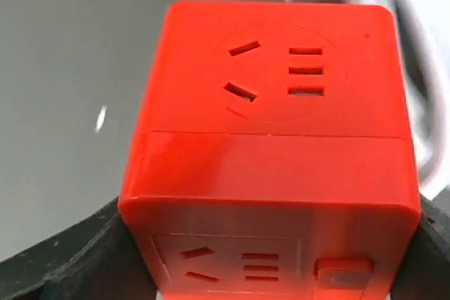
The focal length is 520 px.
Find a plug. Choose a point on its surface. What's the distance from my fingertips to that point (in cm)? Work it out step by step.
Where the fingertips would meet: pixel (275, 187), depth ≈ 14.9 cm
Plug: pixel (269, 195), depth ≈ 10.2 cm
Ahead = object depth − fingertip depth = 10.2 − 14.9 = -4.7 cm
Right of the fingertips ≈ 0.0 cm
Down from the fingertips ≈ -0.5 cm
Straight-line distance = √(ahead² + right² + down²) = √((-4.7)² + 0.0² + (-0.5)²) = 4.7 cm
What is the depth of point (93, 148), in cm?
21.4
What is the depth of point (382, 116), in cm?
11.3
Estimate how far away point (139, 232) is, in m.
0.108
